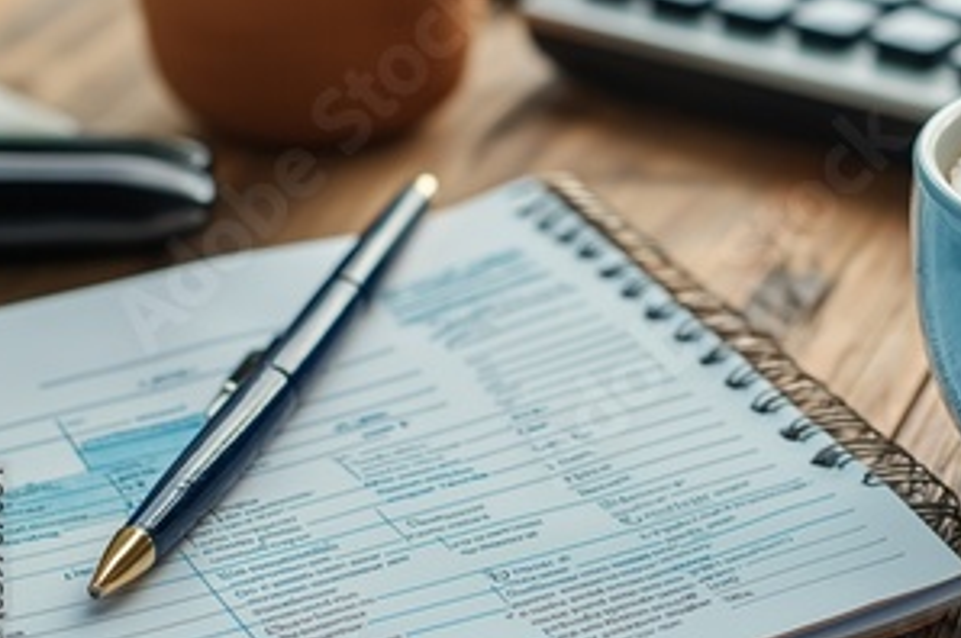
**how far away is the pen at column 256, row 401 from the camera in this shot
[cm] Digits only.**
62

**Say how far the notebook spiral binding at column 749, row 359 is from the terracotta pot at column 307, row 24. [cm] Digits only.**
15

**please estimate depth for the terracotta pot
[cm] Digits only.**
74

